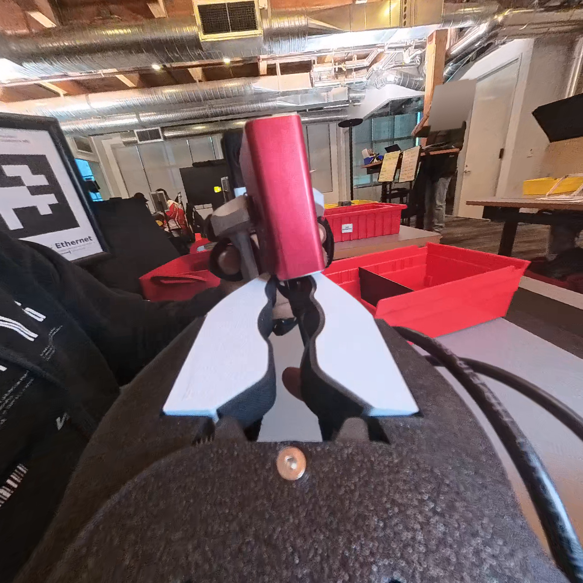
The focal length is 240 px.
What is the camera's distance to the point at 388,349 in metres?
0.081

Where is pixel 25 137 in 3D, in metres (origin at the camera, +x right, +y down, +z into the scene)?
(-0.527, -0.306, 0.486)

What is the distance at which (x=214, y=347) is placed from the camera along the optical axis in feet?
0.266

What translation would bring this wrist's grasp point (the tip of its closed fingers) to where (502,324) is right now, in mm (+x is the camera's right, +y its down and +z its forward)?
(364, 64, 276)

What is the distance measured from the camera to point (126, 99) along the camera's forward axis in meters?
4.279

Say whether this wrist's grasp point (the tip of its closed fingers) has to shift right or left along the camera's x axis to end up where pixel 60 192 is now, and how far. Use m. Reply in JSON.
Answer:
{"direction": "left", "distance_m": 0.509}

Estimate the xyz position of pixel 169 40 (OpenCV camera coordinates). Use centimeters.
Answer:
(-135.0, -277.5, 270.8)

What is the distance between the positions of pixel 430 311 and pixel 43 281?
50.8cm

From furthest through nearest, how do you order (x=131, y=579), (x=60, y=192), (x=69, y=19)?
(x=69, y=19) → (x=60, y=192) → (x=131, y=579)

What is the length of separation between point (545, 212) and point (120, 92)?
238.68 inches

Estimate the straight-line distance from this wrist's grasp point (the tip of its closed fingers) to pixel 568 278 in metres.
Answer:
2.216

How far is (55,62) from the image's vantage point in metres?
2.779

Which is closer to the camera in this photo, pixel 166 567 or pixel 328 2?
pixel 166 567

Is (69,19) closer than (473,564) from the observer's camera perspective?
No

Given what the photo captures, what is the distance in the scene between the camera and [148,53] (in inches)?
111.76

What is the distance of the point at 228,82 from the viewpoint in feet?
14.462

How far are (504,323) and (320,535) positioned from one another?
1.731ft

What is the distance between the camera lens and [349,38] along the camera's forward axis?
9.930 feet

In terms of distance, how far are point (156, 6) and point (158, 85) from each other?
1937 mm

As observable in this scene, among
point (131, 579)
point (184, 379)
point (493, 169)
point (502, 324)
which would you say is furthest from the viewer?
point (493, 169)

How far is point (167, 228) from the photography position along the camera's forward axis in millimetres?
4165

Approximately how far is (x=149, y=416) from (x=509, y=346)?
0.476m

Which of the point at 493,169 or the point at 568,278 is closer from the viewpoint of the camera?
the point at 568,278

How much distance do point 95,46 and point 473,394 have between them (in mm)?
4349

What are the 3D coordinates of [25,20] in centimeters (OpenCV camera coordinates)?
(-287.9, -292.9, 264.6)

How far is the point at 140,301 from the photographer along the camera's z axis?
0.364m

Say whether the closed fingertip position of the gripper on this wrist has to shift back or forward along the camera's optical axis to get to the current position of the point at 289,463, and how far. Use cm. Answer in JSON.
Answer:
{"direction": "back", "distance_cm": 9.2}
